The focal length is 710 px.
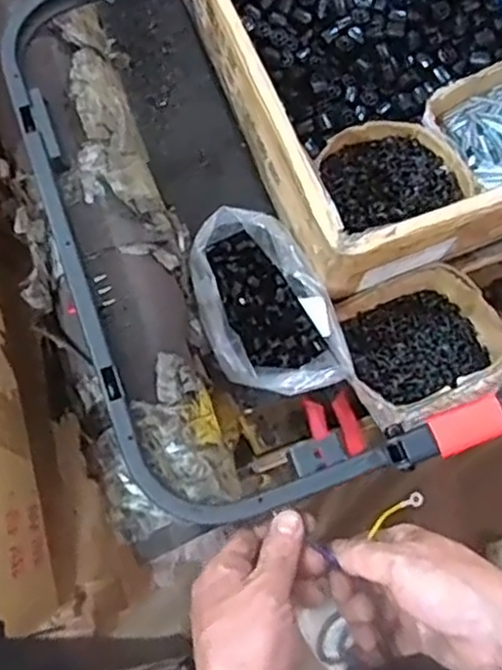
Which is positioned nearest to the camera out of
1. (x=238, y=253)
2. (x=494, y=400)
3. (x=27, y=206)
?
(x=494, y=400)

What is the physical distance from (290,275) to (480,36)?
0.364 m

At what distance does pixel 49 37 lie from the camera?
0.633 m

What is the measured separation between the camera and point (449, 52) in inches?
31.07

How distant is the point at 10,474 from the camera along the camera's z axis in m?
0.585

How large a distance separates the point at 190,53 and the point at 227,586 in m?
0.618

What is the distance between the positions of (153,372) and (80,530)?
0.245 meters

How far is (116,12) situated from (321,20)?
0.872 feet

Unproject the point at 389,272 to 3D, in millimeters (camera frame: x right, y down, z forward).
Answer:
(142, -66, 728)

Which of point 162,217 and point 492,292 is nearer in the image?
point 162,217

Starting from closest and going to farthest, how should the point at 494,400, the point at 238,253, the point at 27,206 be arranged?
the point at 494,400 → the point at 27,206 → the point at 238,253

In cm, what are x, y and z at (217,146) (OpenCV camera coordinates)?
(-4.0, -22.7, 82.8)

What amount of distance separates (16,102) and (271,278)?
307 mm

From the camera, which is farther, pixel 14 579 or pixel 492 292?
pixel 492 292

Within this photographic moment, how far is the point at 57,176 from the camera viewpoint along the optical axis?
58.5cm

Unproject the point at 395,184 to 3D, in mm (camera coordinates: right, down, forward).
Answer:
(154, -164, 745)

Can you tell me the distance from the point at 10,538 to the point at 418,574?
30.0cm

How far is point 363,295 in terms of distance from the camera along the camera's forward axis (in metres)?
0.747

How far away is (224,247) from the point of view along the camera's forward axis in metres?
0.745

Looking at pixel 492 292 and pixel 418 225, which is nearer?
pixel 418 225

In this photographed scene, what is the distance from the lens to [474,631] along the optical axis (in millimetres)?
492

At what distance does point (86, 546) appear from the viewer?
738 mm

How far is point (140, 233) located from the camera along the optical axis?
615mm
